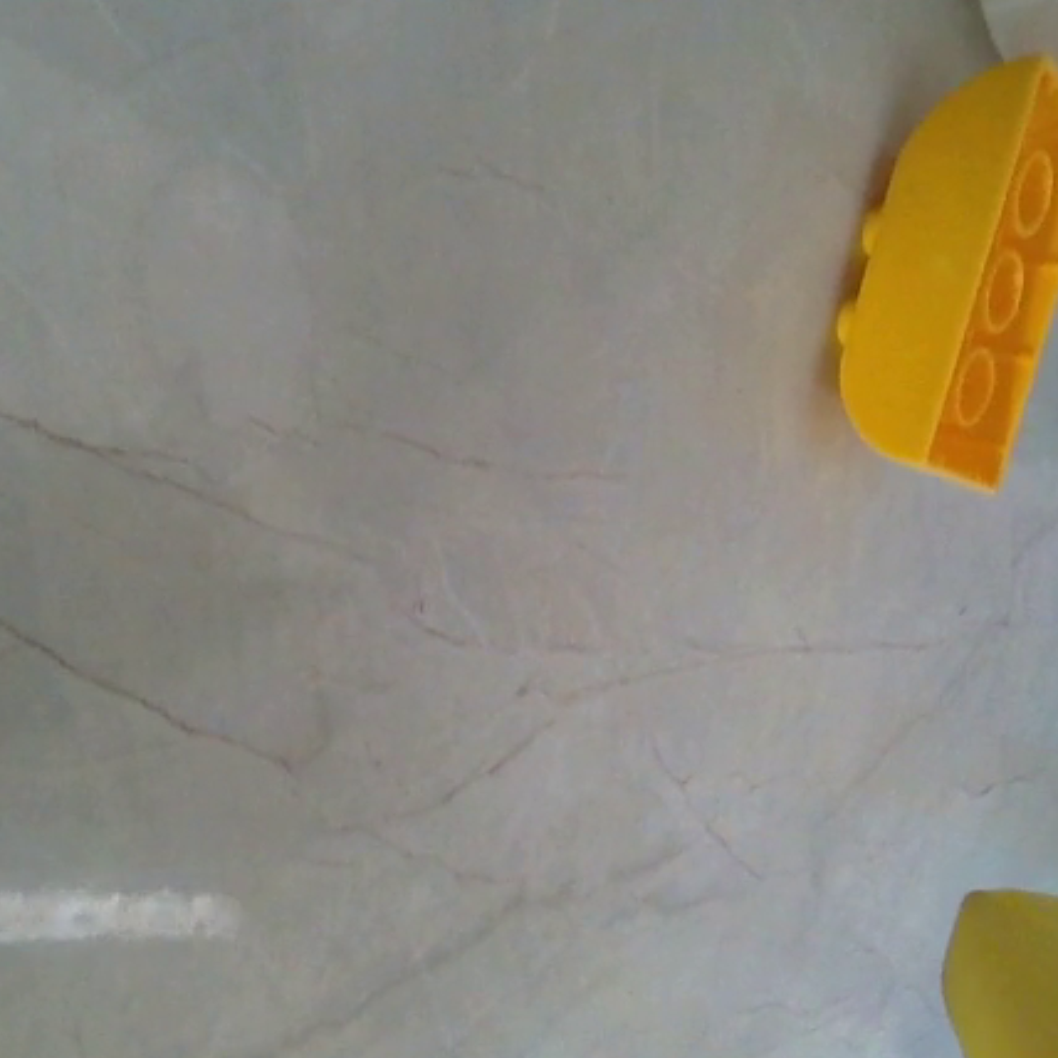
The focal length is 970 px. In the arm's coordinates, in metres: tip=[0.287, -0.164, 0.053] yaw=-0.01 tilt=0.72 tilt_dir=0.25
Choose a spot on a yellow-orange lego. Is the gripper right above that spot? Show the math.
Yellow-orange lego: at (967, 243)
Going straight down, the gripper lands at: (270, 807)
Gap right in the picture ~ 0.111 m
Gap up in the picture ~ 0.067 m
Picture right, in the arm's axes = (cos(yaw), sin(yaw)) = (cos(-0.01), sin(-0.01)) = (1.000, -0.010)
Picture up, in the arm's axes = (-sin(yaw), cos(yaw)) = (0.010, 1.000)
Move = gap right * picture right + gap up * picture up = 0.111 * (1.000, -0.010) + 0.067 * (0.010, 1.000) = (0.112, 0.066) m
Target = tip + move = (0.287, -0.164) + (0.112, 0.066) = (0.399, -0.098) m
Distance to move = sqrt(0.112**2 + 0.066**2) = 0.130 m
Lined up (within 0.02 m)? 0.130 >= 0.02, so no
